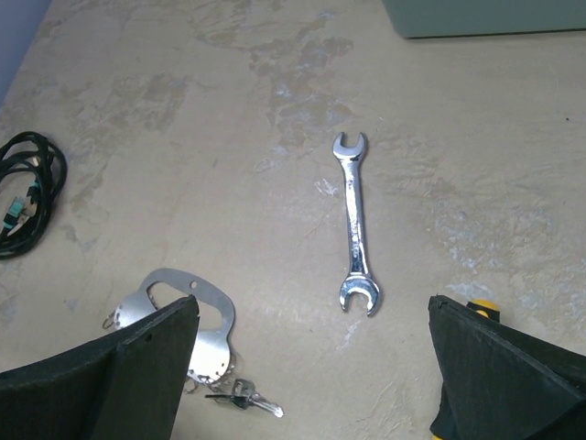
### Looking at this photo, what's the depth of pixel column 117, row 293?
approx. 44.7 cm

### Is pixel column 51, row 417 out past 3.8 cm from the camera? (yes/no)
yes

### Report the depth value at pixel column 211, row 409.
approx. 35.7 cm

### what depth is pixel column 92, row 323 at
approx. 45.0 cm

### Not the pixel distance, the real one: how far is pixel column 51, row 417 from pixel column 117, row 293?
approx. 41.2 cm

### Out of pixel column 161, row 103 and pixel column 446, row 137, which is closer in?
pixel column 446, row 137

